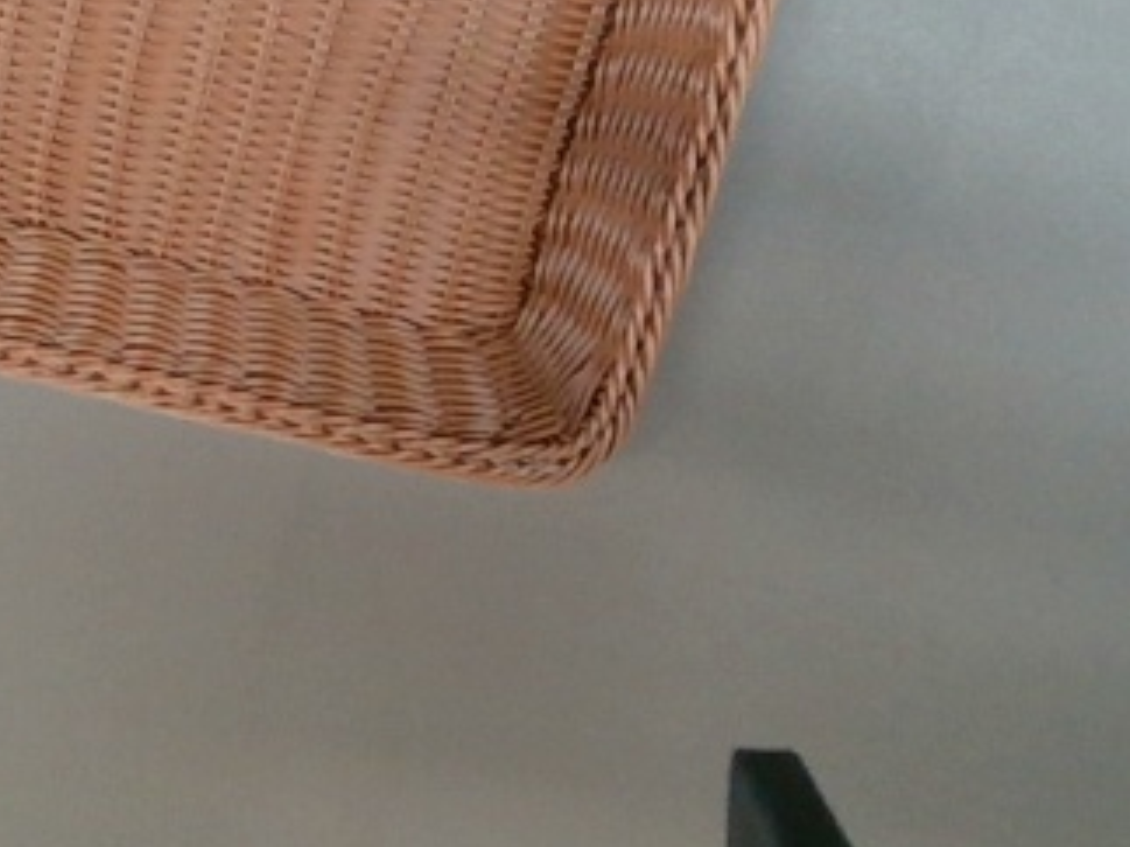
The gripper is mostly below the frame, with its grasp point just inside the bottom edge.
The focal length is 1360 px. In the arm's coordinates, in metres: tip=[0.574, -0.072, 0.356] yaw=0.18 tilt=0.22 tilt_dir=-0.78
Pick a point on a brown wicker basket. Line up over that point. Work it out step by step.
Brown wicker basket: at (176, 5)
Where the gripper would land: (267, 230)
Error right in the image ≈ -0.028 m
Error up in the image ≈ 0.082 m
Image right, in the arm's axes = (cos(yaw), sin(yaw)) = (cos(0.18), sin(0.18)) = (0.984, 0.179)
Image up, in the arm's axes = (-sin(yaw), cos(yaw)) = (-0.179, 0.984)
Move = error right * image right + error up * image up = -0.028 * (0.984, 0.179) + 0.082 * (-0.179, 0.984) = (-0.042, 0.076) m
Target = tip + move = (0.574, -0.072) + (-0.042, 0.076) = (0.532, 0.004) m
Length of the move = sqrt((-0.042)^2 + 0.076^2) = 0.087 m
Already lined up (within 0.02 m)? 0.087 >= 0.02, so no
